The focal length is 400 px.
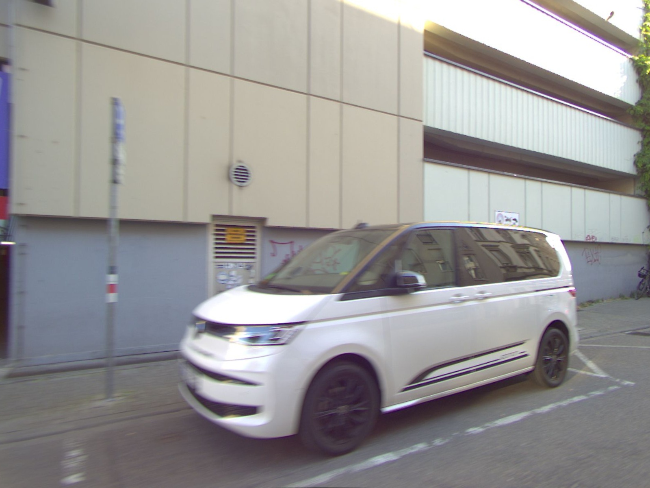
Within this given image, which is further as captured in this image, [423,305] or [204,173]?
[204,173]

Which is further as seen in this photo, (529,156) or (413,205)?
(529,156)

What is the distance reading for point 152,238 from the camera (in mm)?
6273

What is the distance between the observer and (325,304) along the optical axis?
3125 millimetres

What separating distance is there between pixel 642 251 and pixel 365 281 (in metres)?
16.4

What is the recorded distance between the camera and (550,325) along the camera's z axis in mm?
5081

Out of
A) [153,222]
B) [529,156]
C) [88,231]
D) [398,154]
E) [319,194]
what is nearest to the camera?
[88,231]

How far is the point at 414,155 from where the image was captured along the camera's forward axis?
895 cm

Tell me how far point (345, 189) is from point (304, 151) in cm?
106

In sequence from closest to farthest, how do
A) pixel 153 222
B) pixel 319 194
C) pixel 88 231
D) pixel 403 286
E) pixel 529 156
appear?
pixel 403 286, pixel 88 231, pixel 153 222, pixel 319 194, pixel 529 156

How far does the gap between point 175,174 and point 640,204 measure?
1612 cm

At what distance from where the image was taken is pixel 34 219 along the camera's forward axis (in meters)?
5.47

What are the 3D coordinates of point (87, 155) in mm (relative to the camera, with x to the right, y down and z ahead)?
(-3380, -1211, 5668)

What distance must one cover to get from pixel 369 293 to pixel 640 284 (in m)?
15.4

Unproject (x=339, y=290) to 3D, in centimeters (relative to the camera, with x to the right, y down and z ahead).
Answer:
(11, 36, 320)

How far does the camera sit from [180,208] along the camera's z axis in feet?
20.8

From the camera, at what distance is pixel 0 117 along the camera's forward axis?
5275mm

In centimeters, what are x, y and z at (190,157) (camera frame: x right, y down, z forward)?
(-216, -132, 642)

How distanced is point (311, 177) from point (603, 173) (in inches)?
518

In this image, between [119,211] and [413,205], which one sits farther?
[413,205]

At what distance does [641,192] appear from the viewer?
48.4 ft

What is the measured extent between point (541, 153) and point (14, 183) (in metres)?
12.6

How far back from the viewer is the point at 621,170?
14190 millimetres
